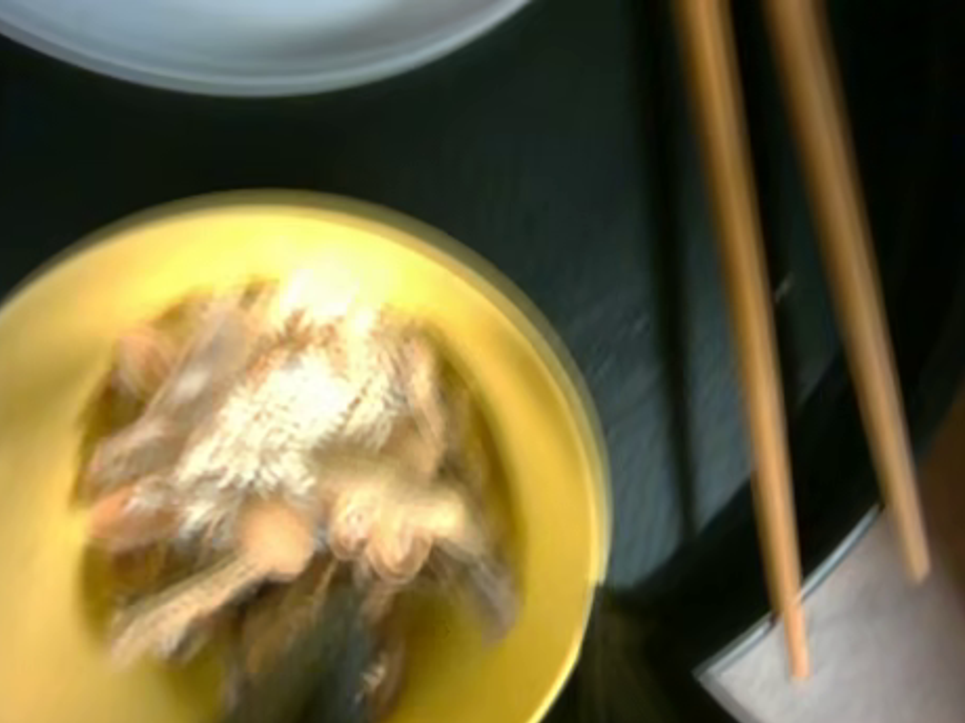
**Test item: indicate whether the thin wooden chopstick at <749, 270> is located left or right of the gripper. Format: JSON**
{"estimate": "right"}

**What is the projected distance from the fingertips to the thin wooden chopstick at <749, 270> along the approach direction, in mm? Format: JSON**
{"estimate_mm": 103}

